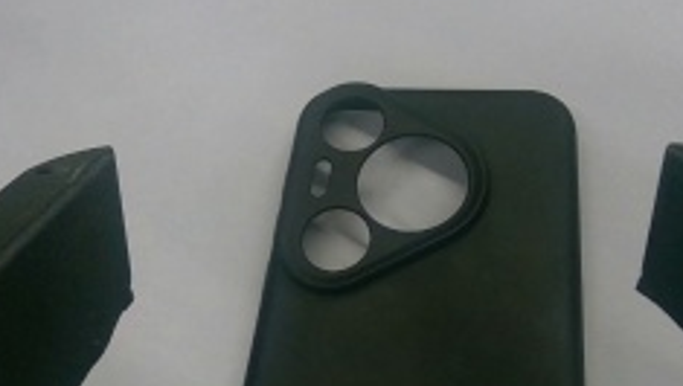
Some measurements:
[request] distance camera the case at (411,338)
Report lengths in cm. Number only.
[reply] 14.6
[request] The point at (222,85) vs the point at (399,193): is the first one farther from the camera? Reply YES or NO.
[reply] YES
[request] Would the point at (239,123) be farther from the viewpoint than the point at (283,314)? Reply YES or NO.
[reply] YES
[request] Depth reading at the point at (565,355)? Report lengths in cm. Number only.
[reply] 13.9
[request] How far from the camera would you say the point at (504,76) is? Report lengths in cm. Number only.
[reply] 19.1
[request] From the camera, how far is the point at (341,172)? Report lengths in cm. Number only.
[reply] 17.0
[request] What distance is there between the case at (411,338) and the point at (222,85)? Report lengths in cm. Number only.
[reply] 10.8
